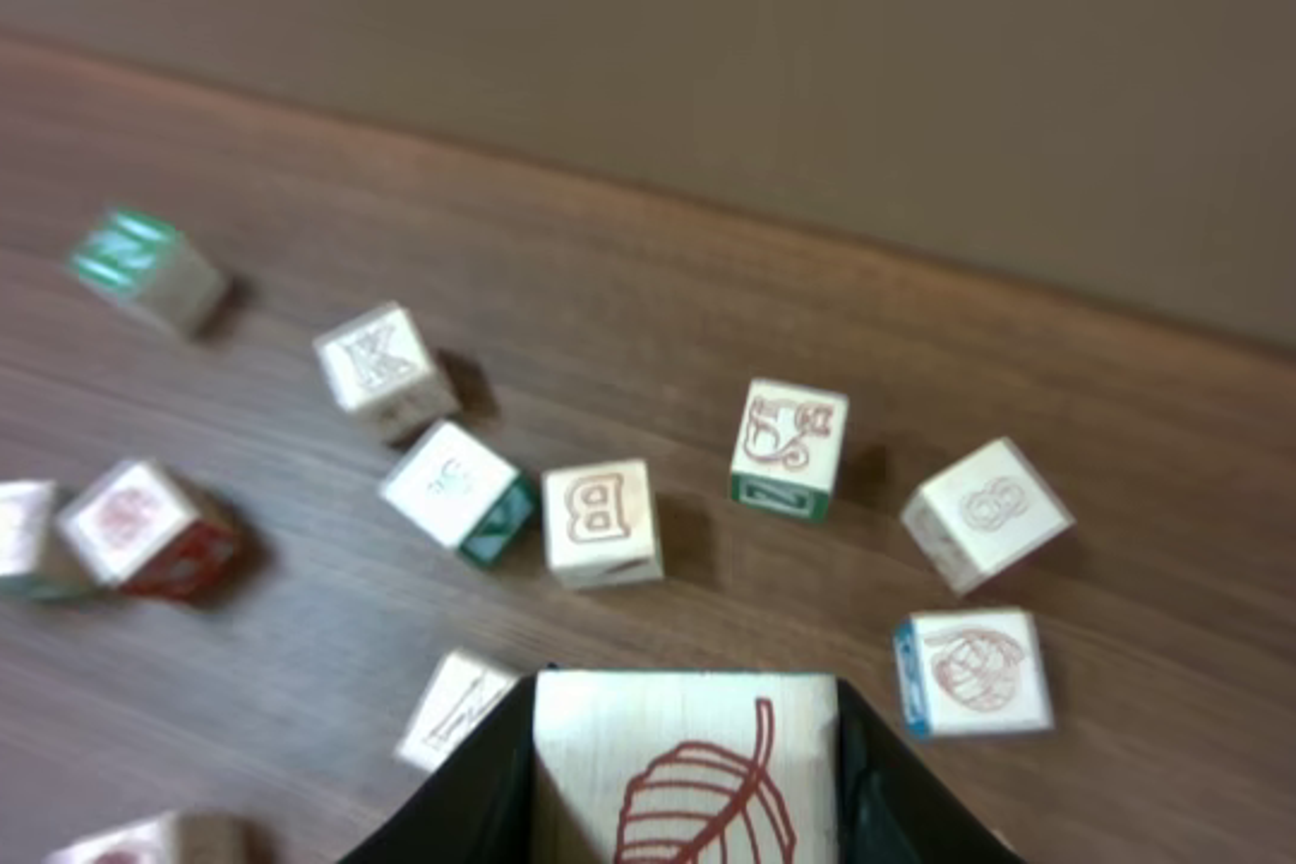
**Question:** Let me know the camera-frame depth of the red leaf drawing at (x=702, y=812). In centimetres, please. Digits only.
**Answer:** 8.0

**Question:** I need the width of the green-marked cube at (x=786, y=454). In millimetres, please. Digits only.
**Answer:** 29

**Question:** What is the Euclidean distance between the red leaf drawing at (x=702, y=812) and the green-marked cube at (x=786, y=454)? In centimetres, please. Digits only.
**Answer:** 15.3

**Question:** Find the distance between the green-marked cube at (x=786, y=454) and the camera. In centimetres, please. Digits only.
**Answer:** 22.7

